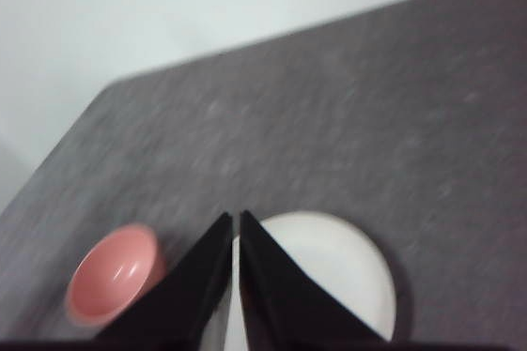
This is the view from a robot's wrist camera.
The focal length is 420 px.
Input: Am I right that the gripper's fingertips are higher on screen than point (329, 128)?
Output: nope
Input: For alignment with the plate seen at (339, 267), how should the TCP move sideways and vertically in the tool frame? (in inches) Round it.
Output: 4 inches to the right and 8 inches down
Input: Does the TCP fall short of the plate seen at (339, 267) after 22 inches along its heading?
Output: nope
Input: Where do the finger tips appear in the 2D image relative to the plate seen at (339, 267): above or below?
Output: above
